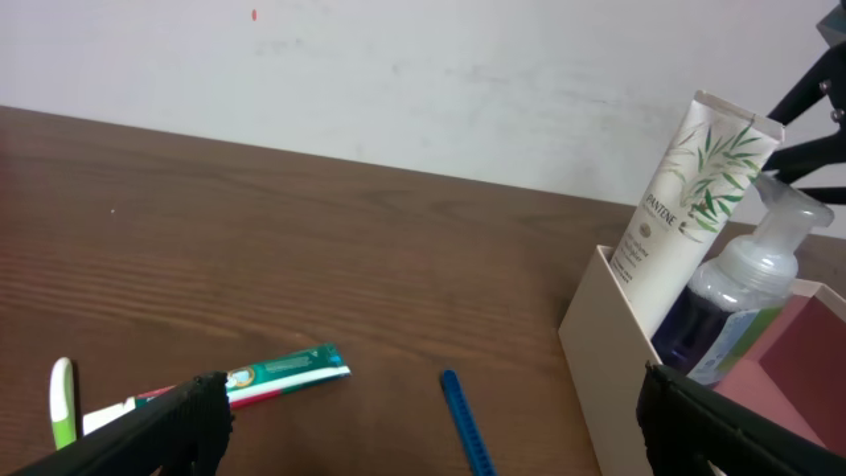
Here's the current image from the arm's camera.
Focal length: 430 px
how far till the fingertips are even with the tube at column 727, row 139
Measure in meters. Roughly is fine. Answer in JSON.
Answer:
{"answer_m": 0.16}
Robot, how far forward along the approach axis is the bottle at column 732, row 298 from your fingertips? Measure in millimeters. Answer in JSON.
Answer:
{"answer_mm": 163}
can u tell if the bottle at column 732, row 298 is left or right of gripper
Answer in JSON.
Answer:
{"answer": "right"}
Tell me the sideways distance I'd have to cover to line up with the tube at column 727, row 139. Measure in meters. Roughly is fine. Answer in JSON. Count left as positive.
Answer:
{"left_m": -0.17}
